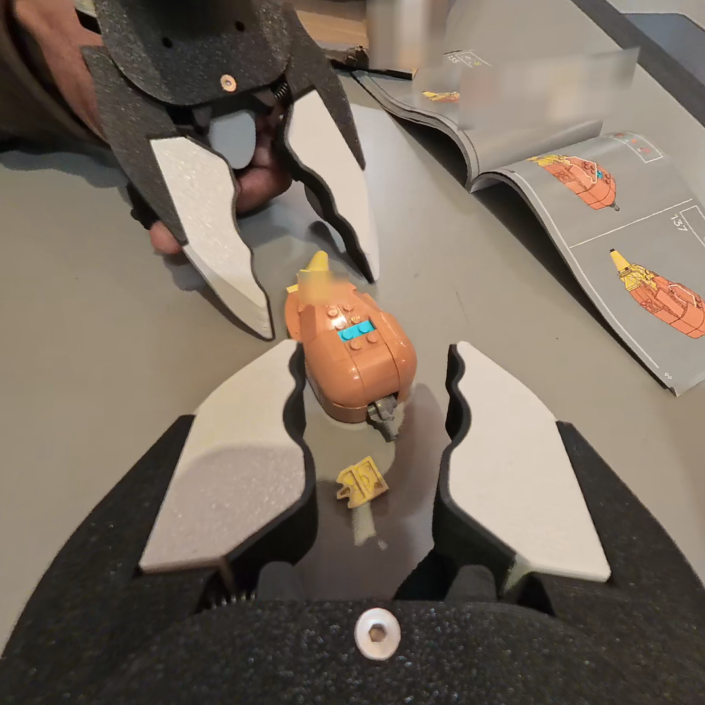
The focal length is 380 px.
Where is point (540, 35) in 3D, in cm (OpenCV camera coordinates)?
(20.4, -33.8, 40.8)

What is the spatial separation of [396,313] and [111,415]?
0.15 m

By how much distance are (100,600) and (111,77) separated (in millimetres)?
179

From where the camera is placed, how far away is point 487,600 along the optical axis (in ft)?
0.18

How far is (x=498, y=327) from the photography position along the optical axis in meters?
0.21

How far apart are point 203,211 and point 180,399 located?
0.09m

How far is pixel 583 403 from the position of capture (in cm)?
18.3

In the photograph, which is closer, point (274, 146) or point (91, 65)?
point (91, 65)

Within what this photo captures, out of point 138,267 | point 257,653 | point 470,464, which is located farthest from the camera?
point 138,267

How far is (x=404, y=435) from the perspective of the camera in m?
0.17

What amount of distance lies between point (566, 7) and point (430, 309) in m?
0.50

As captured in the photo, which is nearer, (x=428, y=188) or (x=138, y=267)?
(x=138, y=267)

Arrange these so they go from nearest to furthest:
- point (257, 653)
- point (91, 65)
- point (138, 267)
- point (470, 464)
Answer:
point (257, 653)
point (470, 464)
point (91, 65)
point (138, 267)

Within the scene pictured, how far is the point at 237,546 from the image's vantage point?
0.06 meters

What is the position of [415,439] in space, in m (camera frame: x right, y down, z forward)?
(0.030, 0.041, 0.173)

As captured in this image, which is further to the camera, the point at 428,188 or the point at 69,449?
the point at 428,188

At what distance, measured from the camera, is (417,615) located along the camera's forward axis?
5.0cm

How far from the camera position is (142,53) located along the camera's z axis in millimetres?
155

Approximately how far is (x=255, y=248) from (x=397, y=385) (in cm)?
13.4

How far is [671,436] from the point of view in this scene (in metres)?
0.17

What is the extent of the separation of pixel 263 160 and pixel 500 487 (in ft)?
0.67

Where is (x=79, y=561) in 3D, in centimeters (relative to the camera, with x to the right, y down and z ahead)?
(-4.3, 3.4, 6.3)

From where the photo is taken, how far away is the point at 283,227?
247 mm
